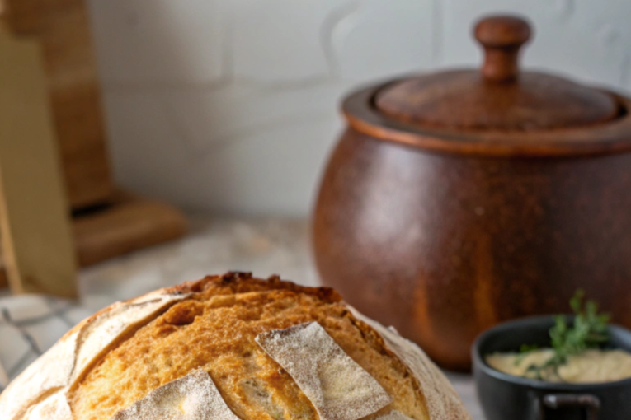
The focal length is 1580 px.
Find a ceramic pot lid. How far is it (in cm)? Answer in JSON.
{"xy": [495, 92], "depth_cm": 94.5}
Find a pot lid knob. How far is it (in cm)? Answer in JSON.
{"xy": [501, 45], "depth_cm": 93.9}
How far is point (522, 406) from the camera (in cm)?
86.0
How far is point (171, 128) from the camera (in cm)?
132.8
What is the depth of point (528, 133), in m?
0.922
